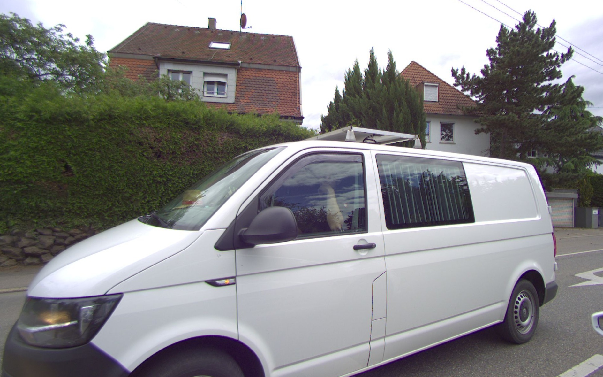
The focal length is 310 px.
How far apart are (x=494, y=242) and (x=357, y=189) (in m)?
1.72

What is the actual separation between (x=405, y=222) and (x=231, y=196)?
1476mm

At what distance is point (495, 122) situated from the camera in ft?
64.7

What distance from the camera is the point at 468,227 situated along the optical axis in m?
2.88

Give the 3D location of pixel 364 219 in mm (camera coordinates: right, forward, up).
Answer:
(462, 2291, -217)

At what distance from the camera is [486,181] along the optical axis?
10.6 feet

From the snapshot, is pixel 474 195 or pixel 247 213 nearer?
pixel 247 213

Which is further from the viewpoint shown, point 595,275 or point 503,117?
point 503,117

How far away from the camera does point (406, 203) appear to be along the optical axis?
102 inches

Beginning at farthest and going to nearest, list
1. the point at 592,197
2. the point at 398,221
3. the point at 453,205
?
1. the point at 592,197
2. the point at 453,205
3. the point at 398,221

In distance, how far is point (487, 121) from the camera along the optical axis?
19.5 meters

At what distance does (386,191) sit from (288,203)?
3.77 ft

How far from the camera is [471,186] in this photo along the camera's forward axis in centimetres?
307

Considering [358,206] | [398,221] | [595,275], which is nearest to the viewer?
[358,206]

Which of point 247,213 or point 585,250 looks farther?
point 585,250

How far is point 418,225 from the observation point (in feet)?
8.33

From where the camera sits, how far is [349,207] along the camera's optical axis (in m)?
2.34

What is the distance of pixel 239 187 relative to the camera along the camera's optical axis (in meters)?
1.89

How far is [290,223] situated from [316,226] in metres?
0.34

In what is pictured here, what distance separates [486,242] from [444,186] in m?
0.65

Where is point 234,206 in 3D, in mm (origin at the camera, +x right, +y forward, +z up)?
(-390, 1819, -100)

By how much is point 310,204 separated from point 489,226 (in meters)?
1.83

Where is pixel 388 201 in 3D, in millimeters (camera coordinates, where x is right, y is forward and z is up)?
(681, 2473, -97)
